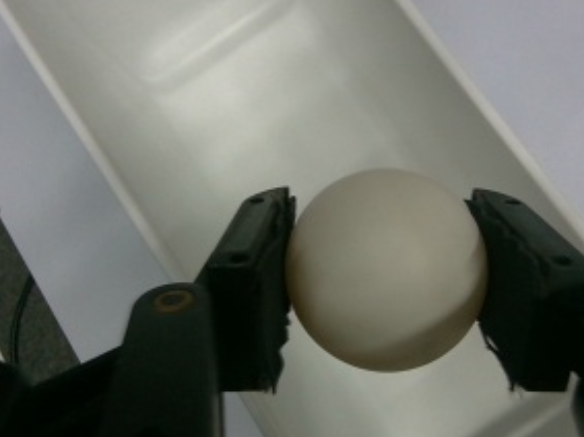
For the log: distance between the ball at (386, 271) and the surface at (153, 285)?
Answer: 16.7 cm
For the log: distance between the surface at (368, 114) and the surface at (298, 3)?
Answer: 6.7 cm
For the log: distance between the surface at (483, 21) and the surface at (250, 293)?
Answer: 19.3 cm
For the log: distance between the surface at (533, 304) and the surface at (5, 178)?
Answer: 26.0 cm
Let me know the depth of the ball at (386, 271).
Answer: 8.2 cm
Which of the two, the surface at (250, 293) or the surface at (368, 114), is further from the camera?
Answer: the surface at (368, 114)
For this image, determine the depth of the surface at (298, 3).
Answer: 21.9 cm
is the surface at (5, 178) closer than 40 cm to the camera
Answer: yes
